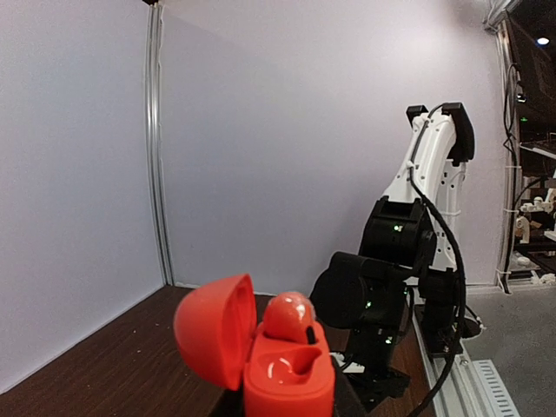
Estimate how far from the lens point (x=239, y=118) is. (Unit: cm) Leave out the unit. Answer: 77.7
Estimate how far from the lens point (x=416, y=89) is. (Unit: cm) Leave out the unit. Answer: 64.7
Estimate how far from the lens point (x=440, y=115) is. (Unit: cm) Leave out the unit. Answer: 37.5
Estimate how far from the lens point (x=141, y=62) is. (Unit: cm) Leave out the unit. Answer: 76.5
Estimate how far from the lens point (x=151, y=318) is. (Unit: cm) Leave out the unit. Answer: 65.0
